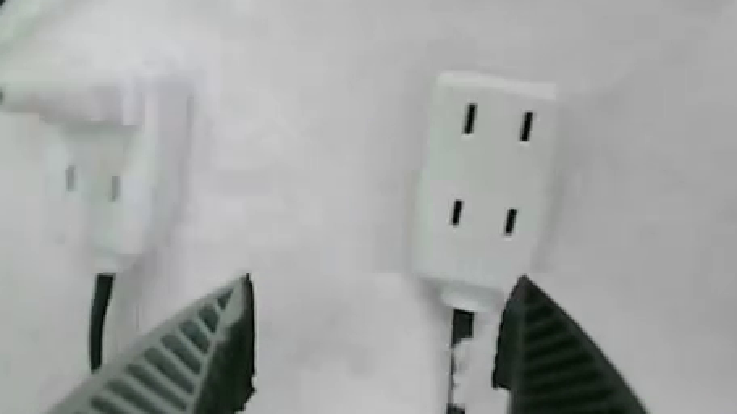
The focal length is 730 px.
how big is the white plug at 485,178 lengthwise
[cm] Estimated 5.9 centimetres.
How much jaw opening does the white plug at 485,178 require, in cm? About 3.2 centimetres.
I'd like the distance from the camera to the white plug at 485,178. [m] Looks like 0.183 metres.
